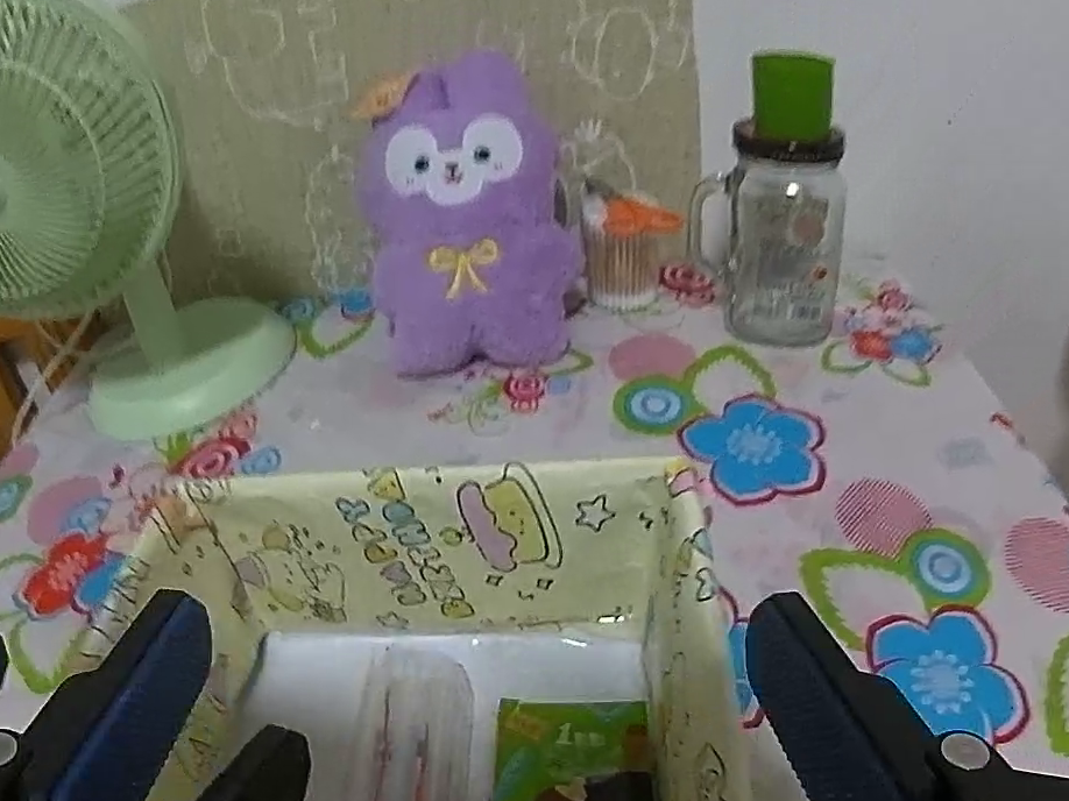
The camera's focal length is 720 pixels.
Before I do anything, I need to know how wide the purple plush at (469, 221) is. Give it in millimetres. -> 127 mm
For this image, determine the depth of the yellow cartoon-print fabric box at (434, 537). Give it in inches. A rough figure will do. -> 10 in
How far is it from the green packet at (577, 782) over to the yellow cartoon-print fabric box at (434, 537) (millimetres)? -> 103 mm
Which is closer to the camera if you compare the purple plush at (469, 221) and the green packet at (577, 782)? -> the green packet
